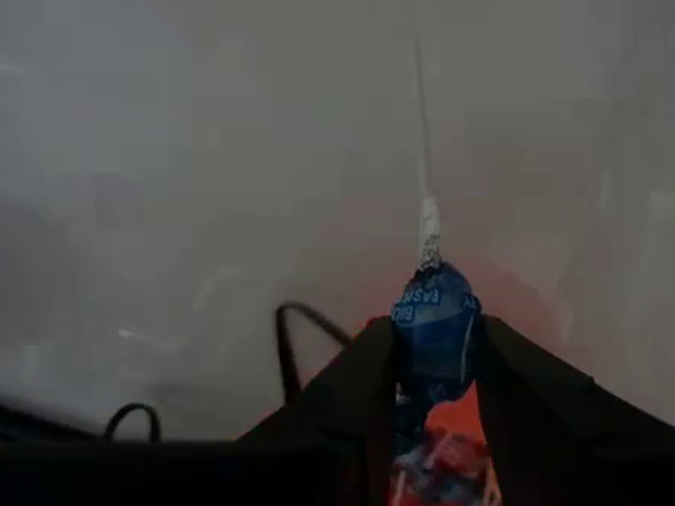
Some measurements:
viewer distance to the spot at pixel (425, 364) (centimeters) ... 9.7
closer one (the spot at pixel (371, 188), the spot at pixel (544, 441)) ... spot at pixel (544, 441)
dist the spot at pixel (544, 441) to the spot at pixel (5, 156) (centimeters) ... 41.2
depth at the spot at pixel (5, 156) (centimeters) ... 37.3
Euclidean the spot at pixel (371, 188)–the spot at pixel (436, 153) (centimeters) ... 4.5
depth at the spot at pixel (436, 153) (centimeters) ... 28.9
